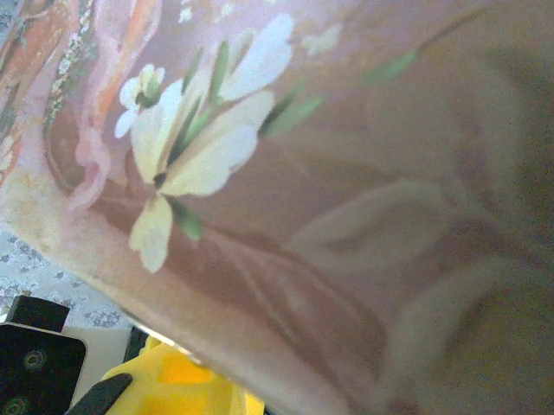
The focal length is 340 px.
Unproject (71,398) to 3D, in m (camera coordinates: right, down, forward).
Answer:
(-0.092, 0.085, 0.149)

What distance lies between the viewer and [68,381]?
0.15 meters

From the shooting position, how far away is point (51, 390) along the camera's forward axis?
14.7 centimetres

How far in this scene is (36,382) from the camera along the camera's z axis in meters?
0.14

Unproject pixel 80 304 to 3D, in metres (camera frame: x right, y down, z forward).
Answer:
(-0.372, 0.183, 0.632)

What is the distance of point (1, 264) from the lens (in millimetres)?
566

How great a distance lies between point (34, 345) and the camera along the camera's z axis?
0.15m

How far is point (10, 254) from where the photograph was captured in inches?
22.67

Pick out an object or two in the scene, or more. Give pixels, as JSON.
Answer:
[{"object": "painted white flower", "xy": [191, 147]}]

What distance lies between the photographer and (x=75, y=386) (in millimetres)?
152

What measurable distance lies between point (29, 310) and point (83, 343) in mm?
28

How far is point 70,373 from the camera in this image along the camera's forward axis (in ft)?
0.50
